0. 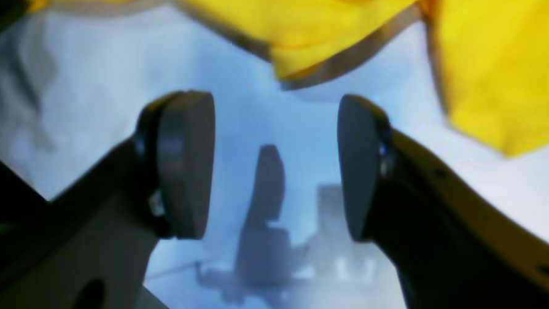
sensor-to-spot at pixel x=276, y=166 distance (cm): 20.9
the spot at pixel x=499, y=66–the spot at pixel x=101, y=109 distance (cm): 26.5
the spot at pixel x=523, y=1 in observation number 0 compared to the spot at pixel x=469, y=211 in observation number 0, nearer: spot at pixel x=469, y=211 in observation number 0
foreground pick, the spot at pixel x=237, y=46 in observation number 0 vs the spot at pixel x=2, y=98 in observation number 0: spot at pixel x=237, y=46 in observation number 0
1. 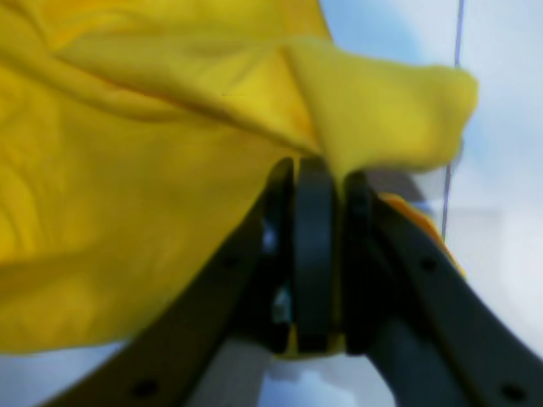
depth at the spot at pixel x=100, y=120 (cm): 18.2
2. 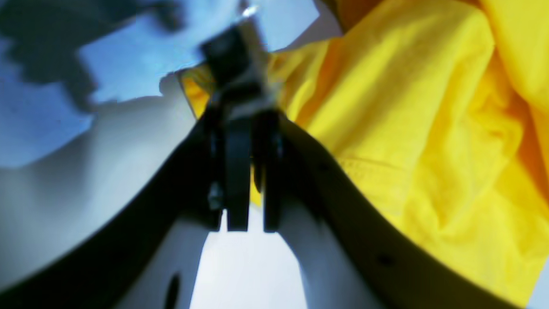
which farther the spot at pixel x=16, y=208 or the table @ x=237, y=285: table @ x=237, y=285
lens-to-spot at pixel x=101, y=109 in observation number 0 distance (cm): 26.4
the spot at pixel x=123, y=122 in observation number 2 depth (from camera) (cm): 12.7
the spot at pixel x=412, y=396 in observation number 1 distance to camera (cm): 7.4
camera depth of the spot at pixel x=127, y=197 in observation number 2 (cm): 13.3
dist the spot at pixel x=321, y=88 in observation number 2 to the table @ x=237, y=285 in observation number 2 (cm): 10.9
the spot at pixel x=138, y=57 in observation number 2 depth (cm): 12.6
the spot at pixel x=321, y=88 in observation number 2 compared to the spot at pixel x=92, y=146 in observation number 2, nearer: spot at pixel x=92, y=146 in observation number 2
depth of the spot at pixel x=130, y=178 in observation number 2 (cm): 13.3
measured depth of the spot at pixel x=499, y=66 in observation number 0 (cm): 15.8
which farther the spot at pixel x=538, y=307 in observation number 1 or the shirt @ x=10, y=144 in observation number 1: shirt @ x=10, y=144 in observation number 1
